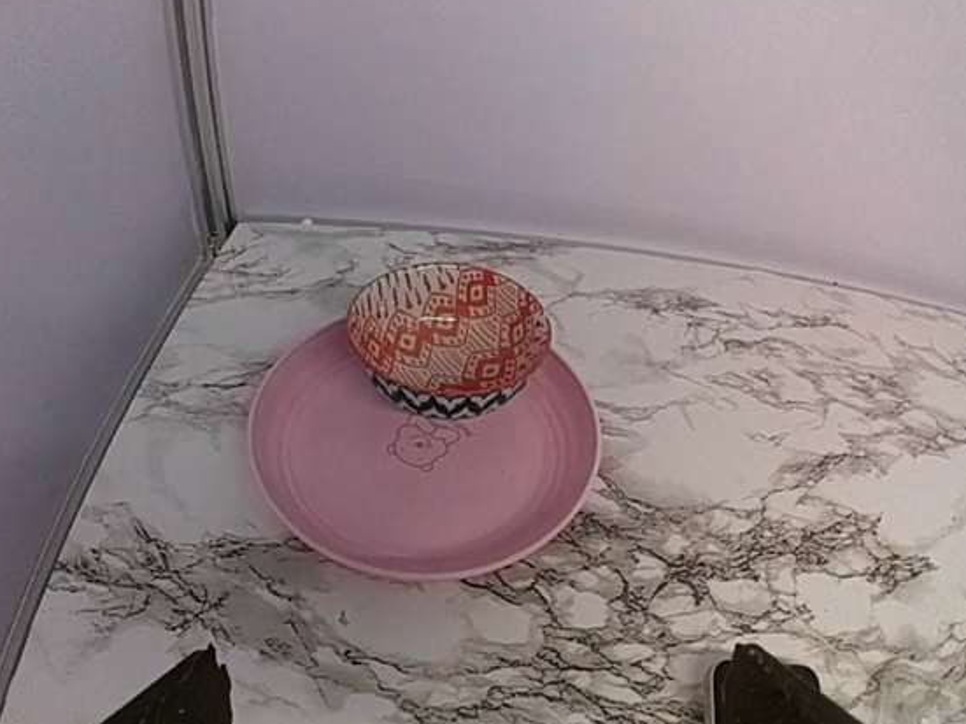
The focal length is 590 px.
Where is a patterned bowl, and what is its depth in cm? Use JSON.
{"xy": [449, 337], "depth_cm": 39.0}
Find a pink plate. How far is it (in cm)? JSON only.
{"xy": [402, 495], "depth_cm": 32.0}
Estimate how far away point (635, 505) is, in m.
0.330
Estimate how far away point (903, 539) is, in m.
0.317
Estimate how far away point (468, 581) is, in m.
0.291
